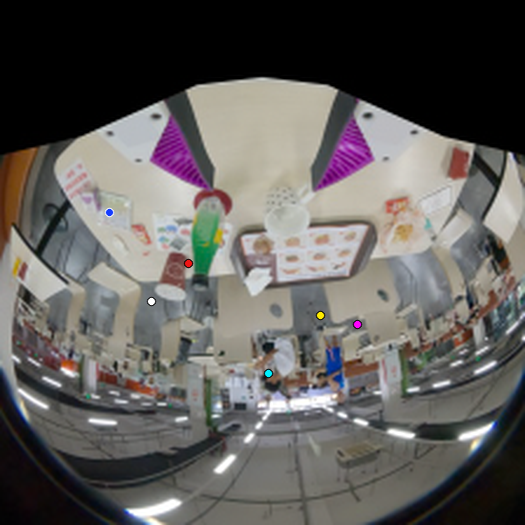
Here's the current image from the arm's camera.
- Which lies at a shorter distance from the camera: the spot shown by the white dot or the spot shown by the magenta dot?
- The spot shown by the white dot.
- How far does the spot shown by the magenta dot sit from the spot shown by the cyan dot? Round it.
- 233cm.
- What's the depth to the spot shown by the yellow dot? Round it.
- 329cm.
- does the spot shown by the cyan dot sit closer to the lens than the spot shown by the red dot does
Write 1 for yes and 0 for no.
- 0
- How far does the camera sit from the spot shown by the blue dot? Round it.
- 42cm.
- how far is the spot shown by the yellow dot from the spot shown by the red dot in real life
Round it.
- 306cm.
